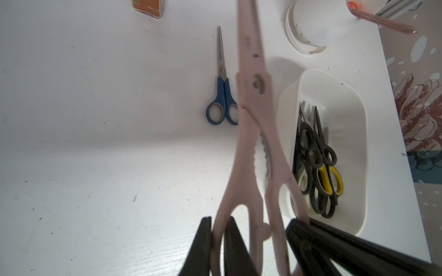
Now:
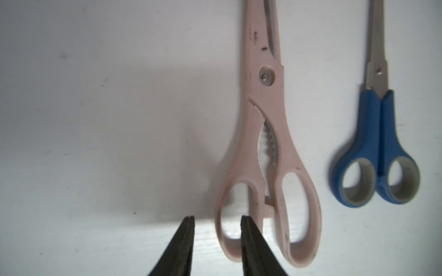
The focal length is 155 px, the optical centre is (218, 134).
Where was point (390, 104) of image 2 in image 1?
[227, 83]
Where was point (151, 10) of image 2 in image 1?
[121, 34]
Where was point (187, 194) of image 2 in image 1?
[134, 114]
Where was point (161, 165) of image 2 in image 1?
[121, 99]
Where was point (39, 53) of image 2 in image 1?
[59, 43]
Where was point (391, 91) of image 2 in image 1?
[228, 78]
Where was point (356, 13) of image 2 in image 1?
[213, 49]
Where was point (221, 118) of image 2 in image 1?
[153, 82]
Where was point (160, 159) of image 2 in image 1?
[120, 97]
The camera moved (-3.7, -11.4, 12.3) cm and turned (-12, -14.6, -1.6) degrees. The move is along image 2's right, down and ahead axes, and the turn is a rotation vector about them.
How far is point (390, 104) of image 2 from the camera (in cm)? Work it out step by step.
In image 1: (227, 83)
Lens distortion: small
With the camera's turn undone = (227, 83) rotated by (12, 14.6, 1.6) degrees = (274, 40)
Shift in x = 274 − 390 = -116 px
Pixels from centre = 274 − 218 = 56 px
Depth = (focal length × move right − pixels from centre × move ahead) ÷ shift = (155 × (-3.7) − 56 × 12.3) ÷ (-116) = (-573.5 − 688.8) ÷ (-116) = -1262.3 ÷ (-116) = 10.9 cm
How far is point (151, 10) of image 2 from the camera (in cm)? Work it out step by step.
In image 1: (121, 34)
Lens distortion: small, but non-square pixels can throw off triangulation
Depth by eye ≈ 10.0 cm
